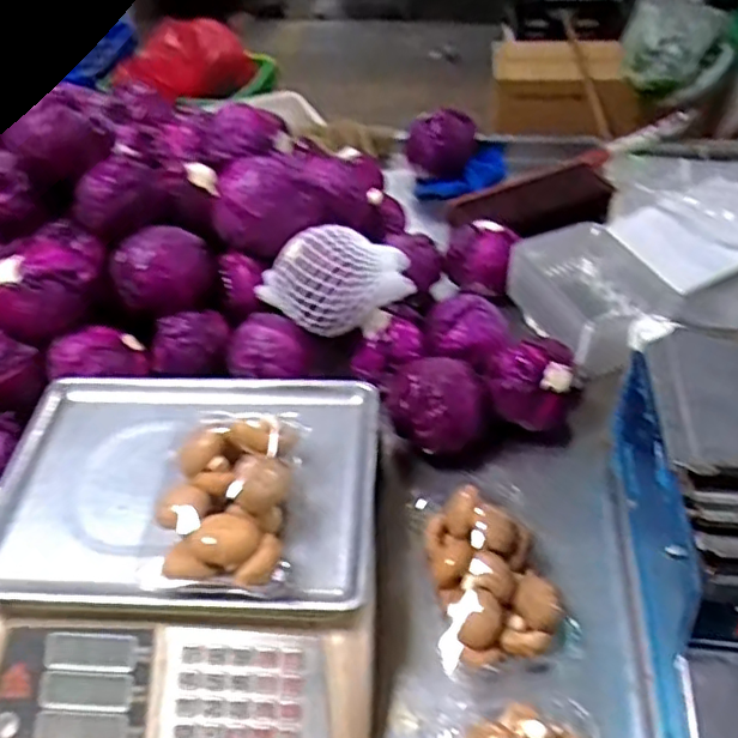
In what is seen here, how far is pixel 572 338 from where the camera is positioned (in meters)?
0.91

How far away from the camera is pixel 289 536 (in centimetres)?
60.6

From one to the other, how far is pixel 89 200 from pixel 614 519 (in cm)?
72.2

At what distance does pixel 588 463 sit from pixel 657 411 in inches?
8.82

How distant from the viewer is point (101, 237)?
878 mm

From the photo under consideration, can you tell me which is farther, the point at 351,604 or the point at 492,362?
the point at 492,362

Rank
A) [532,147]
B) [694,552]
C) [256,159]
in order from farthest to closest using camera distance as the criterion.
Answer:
1. [532,147]
2. [256,159]
3. [694,552]

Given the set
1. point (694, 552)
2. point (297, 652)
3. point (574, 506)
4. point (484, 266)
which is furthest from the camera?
point (484, 266)

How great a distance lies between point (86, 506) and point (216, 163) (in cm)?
56.7

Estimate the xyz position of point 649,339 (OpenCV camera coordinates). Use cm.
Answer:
(28.6, -3.0, 71.0)

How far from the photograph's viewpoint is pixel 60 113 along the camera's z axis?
2.704 ft

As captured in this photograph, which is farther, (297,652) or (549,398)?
(549,398)

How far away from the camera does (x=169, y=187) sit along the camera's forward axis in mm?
970

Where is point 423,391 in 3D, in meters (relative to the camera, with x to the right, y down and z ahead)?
(0.060, 0.024, 0.769)

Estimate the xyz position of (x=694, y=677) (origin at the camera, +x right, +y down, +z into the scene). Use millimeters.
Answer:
(243, 230, 520)

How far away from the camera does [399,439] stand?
843 millimetres

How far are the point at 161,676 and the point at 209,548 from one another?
122mm

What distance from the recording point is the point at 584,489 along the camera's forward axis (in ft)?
2.66

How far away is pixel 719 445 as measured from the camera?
61.0 centimetres

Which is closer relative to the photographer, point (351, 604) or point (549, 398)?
point (351, 604)

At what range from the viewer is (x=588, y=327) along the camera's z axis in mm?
848

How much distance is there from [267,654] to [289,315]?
42.7 centimetres

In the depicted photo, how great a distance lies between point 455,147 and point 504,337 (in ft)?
1.81
